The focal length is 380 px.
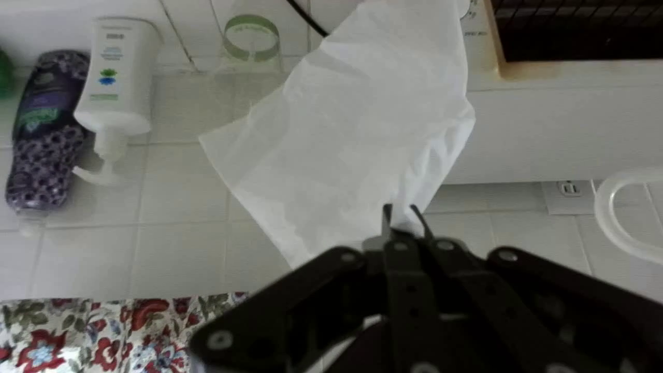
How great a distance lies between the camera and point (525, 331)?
8.1 cm

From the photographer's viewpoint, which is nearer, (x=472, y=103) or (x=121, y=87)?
(x=472, y=103)

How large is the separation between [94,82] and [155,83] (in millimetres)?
129

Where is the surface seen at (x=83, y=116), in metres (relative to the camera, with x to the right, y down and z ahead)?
(-0.279, -0.079, 0.425)

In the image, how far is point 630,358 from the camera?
0.297 ft

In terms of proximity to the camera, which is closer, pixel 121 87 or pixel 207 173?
pixel 121 87

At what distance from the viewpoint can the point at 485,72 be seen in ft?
0.845

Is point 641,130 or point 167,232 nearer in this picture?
point 641,130

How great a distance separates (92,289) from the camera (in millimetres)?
456

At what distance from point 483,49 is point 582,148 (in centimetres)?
18.9

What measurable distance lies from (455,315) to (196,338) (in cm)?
6.6

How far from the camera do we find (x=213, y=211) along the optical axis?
488 mm

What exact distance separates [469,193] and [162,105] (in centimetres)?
44.4

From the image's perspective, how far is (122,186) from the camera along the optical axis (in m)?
0.502

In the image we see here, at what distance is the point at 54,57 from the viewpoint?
0.521 meters

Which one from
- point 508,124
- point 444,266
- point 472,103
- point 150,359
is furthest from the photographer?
point 150,359

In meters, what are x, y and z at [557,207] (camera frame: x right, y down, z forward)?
(0.291, 0.026, 0.493)

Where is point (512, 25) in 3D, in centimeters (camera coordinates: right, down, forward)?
(19.9, -17.9, 42.1)

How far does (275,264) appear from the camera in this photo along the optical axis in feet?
1.526

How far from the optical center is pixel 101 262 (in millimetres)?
467

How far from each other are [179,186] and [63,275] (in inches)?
6.68

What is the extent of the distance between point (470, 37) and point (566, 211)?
0.339m

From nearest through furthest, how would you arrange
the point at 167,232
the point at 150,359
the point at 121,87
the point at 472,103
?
the point at 472,103 → the point at 150,359 → the point at 121,87 → the point at 167,232
